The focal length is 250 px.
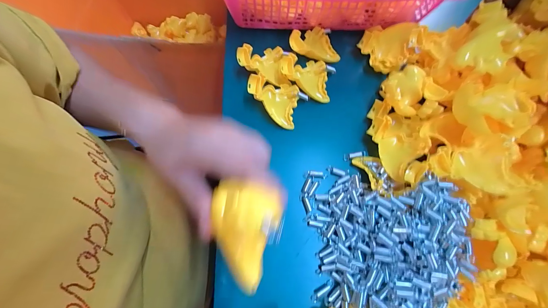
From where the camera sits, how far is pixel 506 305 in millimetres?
247

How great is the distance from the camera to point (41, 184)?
0.540ft

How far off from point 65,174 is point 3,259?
0.058 meters

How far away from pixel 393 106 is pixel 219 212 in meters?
0.252

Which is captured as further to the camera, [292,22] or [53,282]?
[292,22]

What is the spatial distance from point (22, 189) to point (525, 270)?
429 millimetres

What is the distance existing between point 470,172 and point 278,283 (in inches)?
9.35

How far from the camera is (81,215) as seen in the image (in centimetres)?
18.3

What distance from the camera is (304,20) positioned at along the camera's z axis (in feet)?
1.139

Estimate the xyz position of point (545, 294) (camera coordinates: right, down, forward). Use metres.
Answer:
(0.256, 0.133, 0.233)

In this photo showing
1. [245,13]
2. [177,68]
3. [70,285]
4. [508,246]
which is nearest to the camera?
[70,285]

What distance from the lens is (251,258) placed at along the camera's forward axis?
163 millimetres

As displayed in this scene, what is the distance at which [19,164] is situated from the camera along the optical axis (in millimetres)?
155

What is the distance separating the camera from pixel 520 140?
0.249 metres

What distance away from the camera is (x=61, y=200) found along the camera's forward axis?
17.4 centimetres

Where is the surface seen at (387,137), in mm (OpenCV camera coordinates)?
(143, -20, 310)

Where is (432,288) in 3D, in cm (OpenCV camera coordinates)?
(14.4, 12.2, 22.3)

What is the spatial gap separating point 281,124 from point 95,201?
0.210m

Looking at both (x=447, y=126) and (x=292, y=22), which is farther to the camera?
(x=292, y=22)

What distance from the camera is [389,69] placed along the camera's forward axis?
343mm

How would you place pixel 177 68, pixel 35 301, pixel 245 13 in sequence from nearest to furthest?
1. pixel 35 301
2. pixel 245 13
3. pixel 177 68

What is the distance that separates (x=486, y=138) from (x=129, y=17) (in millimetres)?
1041
